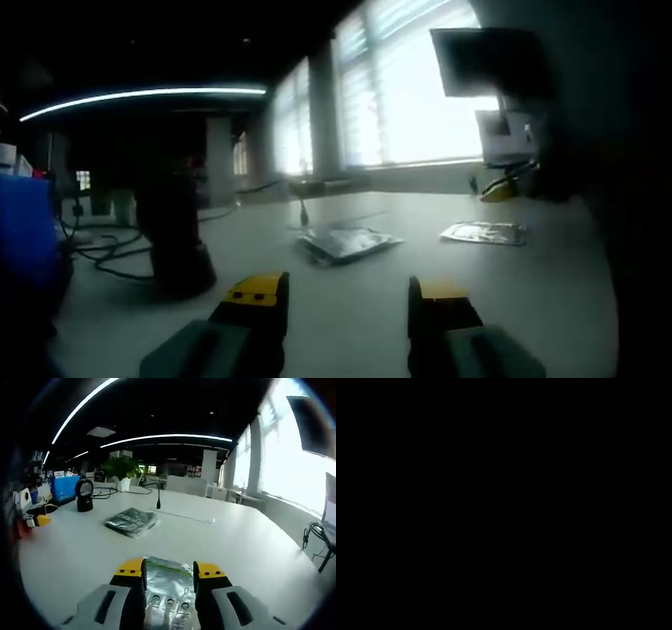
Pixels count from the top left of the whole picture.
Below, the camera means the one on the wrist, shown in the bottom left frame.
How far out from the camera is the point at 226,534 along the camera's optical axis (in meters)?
0.336

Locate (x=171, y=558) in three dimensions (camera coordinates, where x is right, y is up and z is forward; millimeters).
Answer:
(-7, -105, 212)

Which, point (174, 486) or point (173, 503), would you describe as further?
point (174, 486)

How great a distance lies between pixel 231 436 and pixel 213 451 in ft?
5.891

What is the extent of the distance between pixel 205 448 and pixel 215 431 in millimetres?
1878

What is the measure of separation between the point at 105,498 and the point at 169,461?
512.1 centimetres

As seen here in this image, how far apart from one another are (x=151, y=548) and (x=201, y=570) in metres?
0.175

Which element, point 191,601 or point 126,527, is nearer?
point 191,601

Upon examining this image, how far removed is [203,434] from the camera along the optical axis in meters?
3.213

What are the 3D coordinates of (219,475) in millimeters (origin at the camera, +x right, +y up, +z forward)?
(2263, 1638, 5219)

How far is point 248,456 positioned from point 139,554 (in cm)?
305.6

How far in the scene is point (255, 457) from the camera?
5.601 feet

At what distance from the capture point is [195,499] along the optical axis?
80.2 centimetres

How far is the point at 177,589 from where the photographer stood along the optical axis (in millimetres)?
139

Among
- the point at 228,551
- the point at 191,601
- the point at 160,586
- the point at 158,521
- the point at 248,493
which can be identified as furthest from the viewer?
the point at 248,493

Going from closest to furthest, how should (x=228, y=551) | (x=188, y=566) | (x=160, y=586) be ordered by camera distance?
(x=160, y=586), (x=188, y=566), (x=228, y=551)

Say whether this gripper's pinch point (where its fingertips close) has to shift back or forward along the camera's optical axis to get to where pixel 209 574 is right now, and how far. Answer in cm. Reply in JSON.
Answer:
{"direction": "back", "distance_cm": 5.5}

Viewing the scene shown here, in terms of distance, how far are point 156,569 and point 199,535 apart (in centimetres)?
18.0

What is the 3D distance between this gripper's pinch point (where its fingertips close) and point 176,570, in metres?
0.080

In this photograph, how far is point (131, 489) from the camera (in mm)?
985

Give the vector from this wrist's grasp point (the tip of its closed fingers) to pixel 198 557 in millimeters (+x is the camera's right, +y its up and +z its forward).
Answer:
(40, -54, 95)

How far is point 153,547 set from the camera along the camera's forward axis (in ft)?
0.787

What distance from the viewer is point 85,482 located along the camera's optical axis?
33.9cm

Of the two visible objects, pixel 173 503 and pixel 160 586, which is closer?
pixel 160 586

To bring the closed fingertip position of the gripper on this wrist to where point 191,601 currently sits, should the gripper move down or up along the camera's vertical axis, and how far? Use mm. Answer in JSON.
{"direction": "down", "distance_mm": 82}

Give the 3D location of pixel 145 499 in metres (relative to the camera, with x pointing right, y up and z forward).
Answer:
(-0.178, 0.048, 0.662)

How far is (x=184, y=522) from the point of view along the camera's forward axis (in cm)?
40.1
